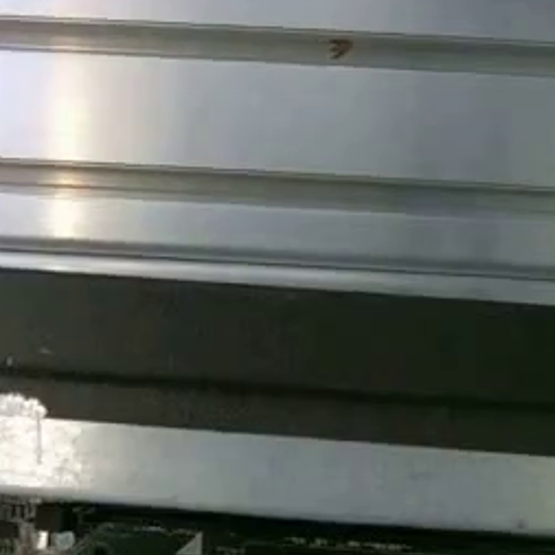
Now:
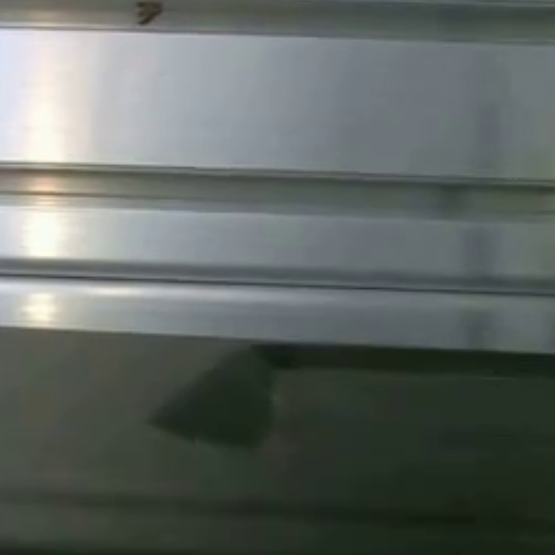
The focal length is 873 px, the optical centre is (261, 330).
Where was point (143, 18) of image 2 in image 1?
[341, 55]
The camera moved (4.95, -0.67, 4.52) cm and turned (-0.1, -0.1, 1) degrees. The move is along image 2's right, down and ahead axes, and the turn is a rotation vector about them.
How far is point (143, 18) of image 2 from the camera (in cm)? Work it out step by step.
Same point in image 1: (341, 55)
Lens distortion: small
With the camera's turn undone = (341, 55) rotated by (0.1, 0.1, -1) degrees = (338, 52)
Shift in x = 338 - 143 = 195 px
Pixels from centre = 338 - 261 = 77 px
Depth = (focal length * move right - pixels from centre * move ahead) / shift = (873 * 4.95 - 77 * 4.52) / 195 = (4321.35 - 348.04) / 195 = 3973.31 / 195 = 20.4 cm
